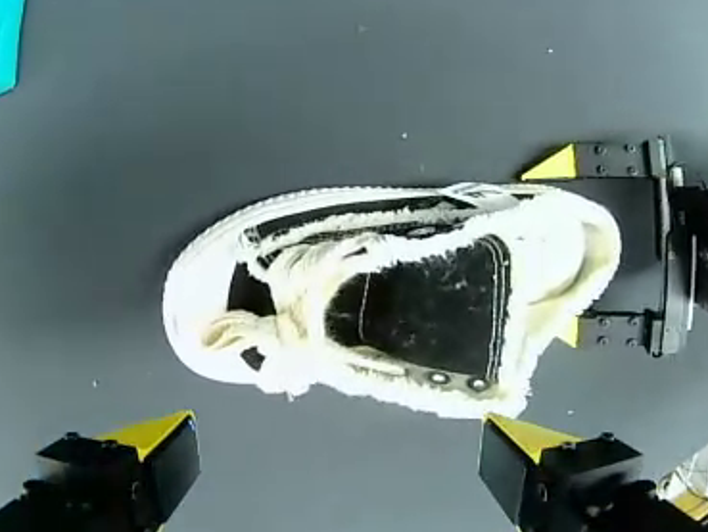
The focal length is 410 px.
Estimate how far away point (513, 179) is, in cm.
23.5
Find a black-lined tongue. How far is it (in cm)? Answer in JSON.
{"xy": [434, 314], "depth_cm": 15.7}
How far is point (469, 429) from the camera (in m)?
0.271
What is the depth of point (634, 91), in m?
0.225
